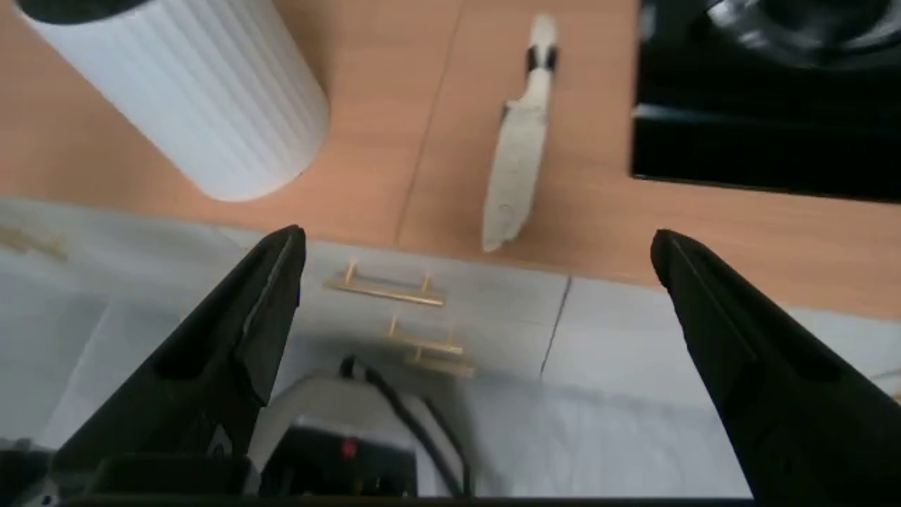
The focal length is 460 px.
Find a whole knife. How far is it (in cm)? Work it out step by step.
Location: (520, 148)
Edges: (500, 129), (546, 139)
Apparent size = √((546 - 500)² + (139 - 129)²) = 47 px
Real size ≈ 4.4 cm
Distance from the camera = focal length · real size / apparent size = 460 · 4.4 / 47 = 43.1 cm
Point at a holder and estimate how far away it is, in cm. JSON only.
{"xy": [190, 85], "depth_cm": 32.2}
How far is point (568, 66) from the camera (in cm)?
47.3
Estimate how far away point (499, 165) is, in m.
0.427
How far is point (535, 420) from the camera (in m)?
1.097
